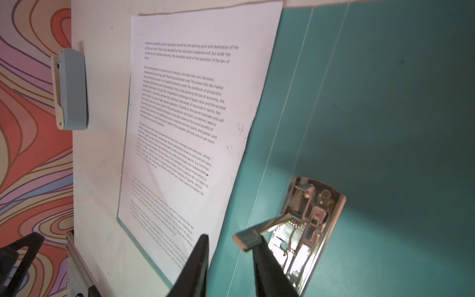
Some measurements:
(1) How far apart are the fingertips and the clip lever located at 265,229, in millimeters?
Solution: 24
